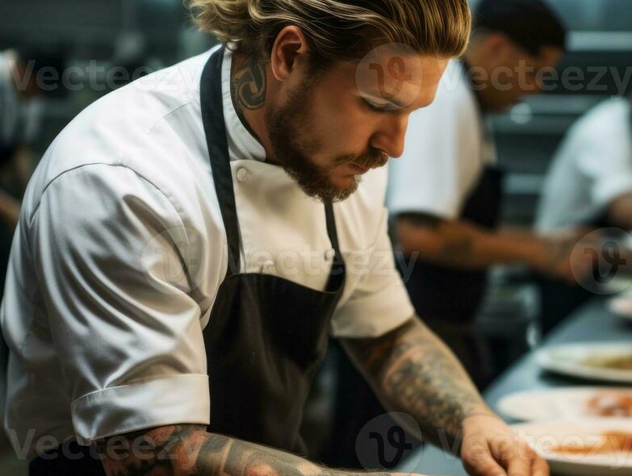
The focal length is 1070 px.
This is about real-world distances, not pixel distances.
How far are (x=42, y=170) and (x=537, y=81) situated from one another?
2310 mm

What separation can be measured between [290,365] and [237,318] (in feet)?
0.51

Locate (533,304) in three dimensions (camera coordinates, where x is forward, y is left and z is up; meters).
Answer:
(5.48, -1.13, -0.34)

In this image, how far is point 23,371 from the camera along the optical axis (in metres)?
1.47

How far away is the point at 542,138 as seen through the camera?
6.58m

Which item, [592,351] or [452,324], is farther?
[452,324]

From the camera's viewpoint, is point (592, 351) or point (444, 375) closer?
point (444, 375)

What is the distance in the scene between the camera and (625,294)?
11.7 ft

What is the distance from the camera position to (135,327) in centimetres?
124

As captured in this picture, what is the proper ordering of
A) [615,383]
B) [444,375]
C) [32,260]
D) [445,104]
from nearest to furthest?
1. [32,260]
2. [444,375]
3. [615,383]
4. [445,104]

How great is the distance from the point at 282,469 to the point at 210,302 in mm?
281

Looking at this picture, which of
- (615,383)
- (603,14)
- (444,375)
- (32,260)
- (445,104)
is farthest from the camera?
(603,14)

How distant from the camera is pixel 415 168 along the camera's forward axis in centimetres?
315

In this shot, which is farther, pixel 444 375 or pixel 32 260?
pixel 444 375

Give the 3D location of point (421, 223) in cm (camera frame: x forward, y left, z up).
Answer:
(318, -32, 4)

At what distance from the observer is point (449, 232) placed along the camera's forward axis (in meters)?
3.19

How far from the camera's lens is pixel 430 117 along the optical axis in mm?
3150

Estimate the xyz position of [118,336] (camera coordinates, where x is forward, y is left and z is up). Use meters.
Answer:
(1.24, 0.23, -0.11)

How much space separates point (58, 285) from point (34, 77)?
4663mm

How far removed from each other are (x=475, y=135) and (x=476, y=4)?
304 centimetres

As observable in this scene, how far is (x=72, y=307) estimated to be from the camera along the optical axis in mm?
1271

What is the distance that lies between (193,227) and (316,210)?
12.7 inches

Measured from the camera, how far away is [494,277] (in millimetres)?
5926
